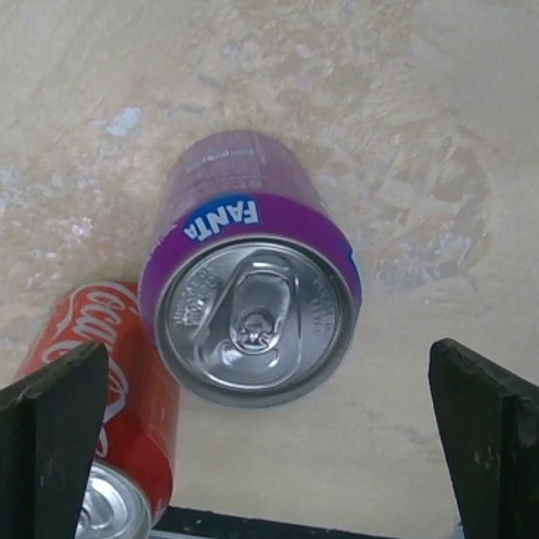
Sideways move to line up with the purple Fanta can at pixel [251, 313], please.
left: 0.4 centimetres
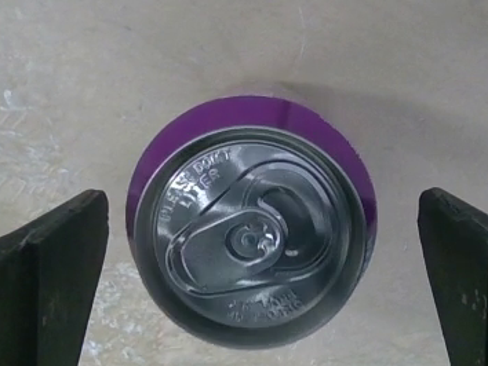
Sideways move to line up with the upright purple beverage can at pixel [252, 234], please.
left: 0.2 centimetres
